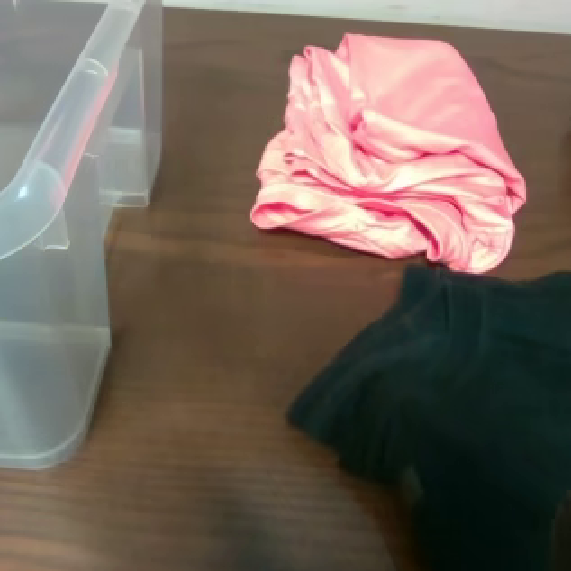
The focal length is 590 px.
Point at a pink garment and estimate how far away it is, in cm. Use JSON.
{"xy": [388, 173], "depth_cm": 32.2}
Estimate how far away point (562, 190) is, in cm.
37.3
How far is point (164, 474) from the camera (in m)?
0.235
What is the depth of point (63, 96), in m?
0.166
